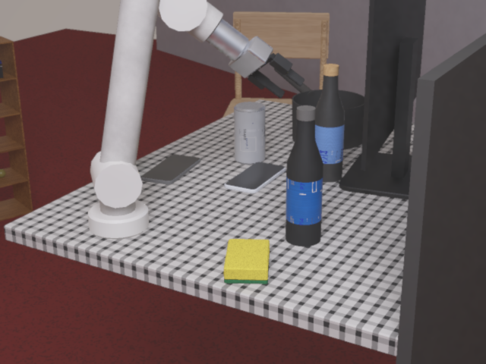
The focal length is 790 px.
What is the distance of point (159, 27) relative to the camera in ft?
21.65

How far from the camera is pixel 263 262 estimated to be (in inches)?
47.57

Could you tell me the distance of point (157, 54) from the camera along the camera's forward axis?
6.54m

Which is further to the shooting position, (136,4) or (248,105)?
(248,105)

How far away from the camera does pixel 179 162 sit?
1671 mm

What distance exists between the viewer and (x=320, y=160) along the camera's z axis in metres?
1.28

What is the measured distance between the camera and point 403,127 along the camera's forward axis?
60.42 inches

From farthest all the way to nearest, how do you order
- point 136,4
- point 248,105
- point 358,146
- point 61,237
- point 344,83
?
point 344,83 > point 358,146 > point 248,105 > point 61,237 > point 136,4

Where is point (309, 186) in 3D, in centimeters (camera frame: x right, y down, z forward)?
(10.7, 0.8, 127.7)

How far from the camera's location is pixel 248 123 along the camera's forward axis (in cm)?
164.1

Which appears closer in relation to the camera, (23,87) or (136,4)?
(136,4)

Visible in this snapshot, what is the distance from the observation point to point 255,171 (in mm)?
1622

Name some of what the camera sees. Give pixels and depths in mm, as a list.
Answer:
- can (249, 133): 1648 mm
- bottle (330, 125): 1537 mm

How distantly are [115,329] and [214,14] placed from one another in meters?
1.60

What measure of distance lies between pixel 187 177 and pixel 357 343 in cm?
63.1

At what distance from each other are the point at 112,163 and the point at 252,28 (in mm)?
2271

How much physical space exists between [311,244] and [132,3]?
48.6 cm

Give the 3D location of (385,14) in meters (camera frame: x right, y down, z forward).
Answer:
(0.239, -0.282, 1.329)
